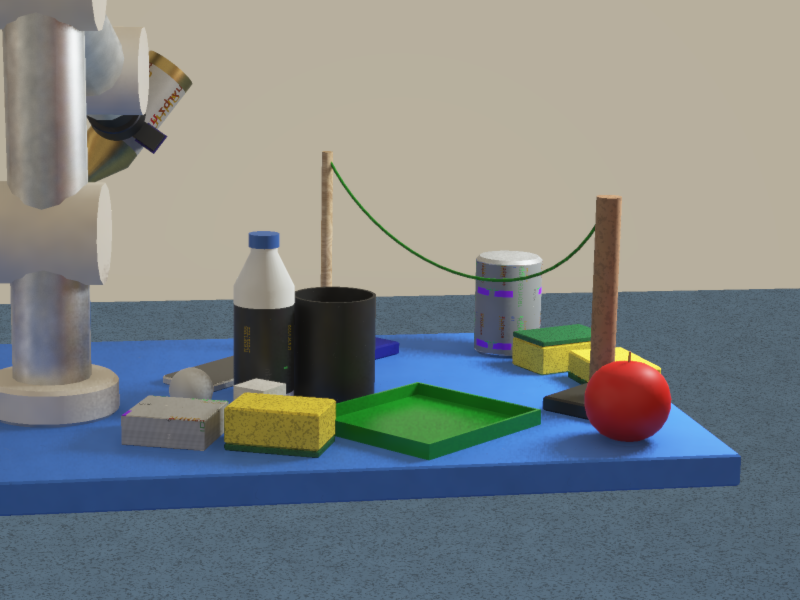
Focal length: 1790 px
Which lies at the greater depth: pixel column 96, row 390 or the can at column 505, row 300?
the can at column 505, row 300
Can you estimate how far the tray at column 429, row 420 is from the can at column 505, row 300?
30 centimeters
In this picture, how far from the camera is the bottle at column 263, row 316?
173 centimeters
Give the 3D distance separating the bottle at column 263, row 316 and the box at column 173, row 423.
17 centimeters
